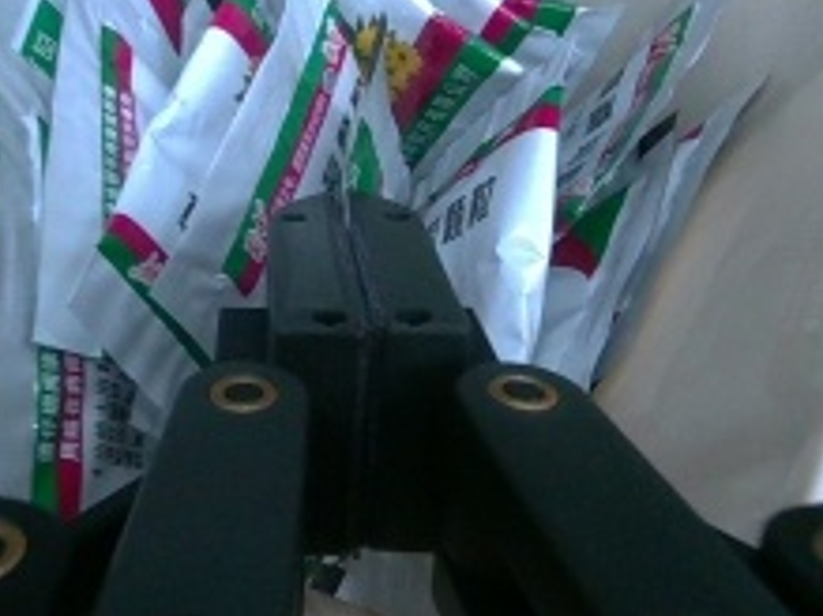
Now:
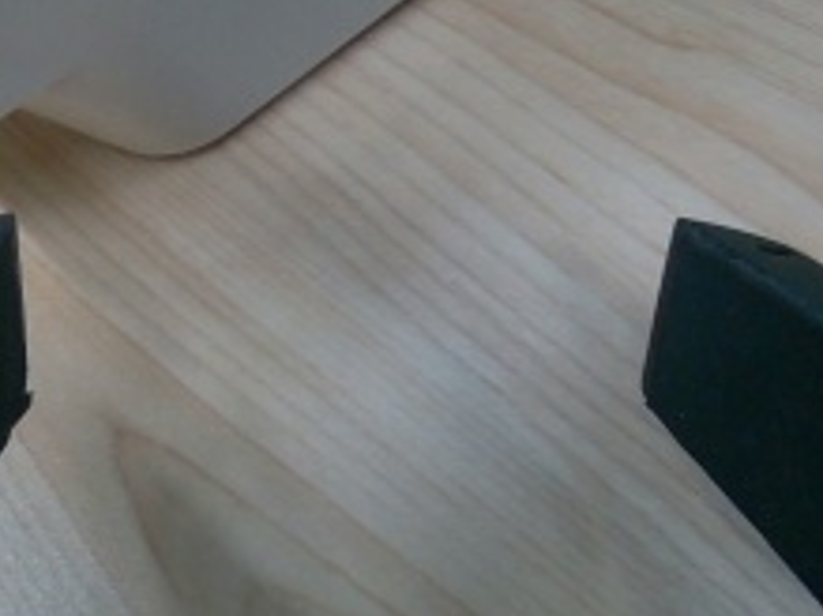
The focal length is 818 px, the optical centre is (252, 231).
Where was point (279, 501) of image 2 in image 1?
out of view
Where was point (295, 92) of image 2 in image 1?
hidden
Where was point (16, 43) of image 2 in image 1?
out of view
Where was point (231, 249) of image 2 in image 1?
out of view
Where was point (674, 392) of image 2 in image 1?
on the gripper
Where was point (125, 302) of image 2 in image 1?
out of view
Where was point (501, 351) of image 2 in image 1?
out of view
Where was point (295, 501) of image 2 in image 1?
out of view
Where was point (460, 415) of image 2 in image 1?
out of view
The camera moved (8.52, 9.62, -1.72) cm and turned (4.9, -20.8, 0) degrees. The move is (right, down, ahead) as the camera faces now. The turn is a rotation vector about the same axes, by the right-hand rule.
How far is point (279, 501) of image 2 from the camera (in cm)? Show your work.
Same point in image 1: out of view, so can't triangulate
Depth ≈ 11.8 cm
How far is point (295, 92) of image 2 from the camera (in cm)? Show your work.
Same point in image 1: hidden, so can't triangulate
Depth ≈ 16.2 cm
